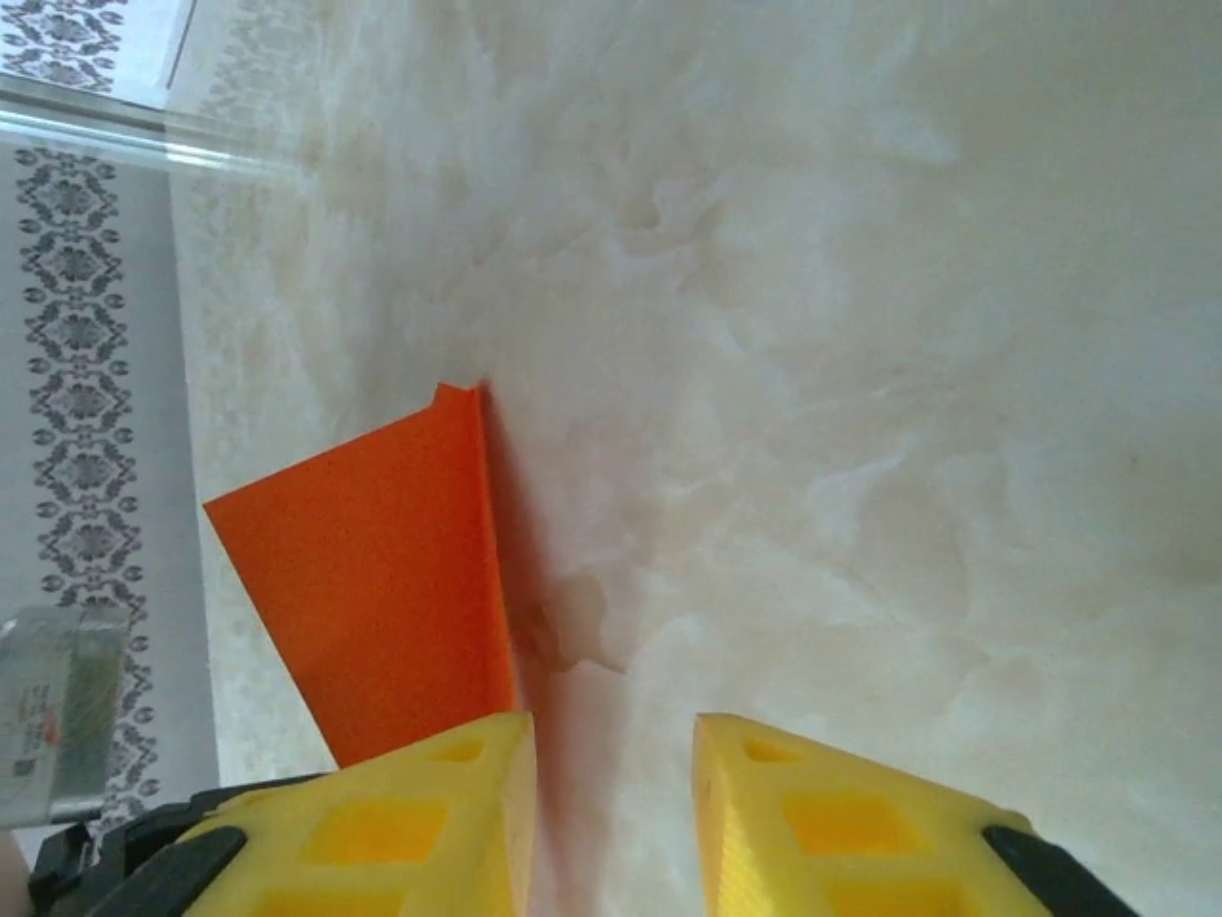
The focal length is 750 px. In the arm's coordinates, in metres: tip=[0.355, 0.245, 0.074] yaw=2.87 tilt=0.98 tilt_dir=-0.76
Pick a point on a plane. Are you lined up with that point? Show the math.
Plane: pixel (371, 585)
Spot straight below the gripper: (900, 654)
Offset right in the image ≈ -0.147 m
Offset up in the image ≈ -0.007 m (as if seen from straight overhead; perspective puts the point's pixel above the landing spot)
Image right, in the arm's axes = (cos(yaw), sin(yaw)) = (cos(2.87), sin(2.87)) = (-0.963, 0.268)
Image up, in the arm's axes = (-sin(yaw), cos(yaw)) = (-0.268, -0.963)
Move = offset right * image right + offset up * image up = -0.147 * (-0.963, 0.268) + (-0.007) * (-0.268, -0.963) = (0.143, -0.033) m
Goal = tip + move = (0.355, 0.245) + (0.143, -0.033) = (0.498, 0.212) m
Distance to move = sqrt(0.143^2 + (-0.033)^2) = 0.147 m
Lined up (within 0.02 m)? 0.147 >= 0.02, so no
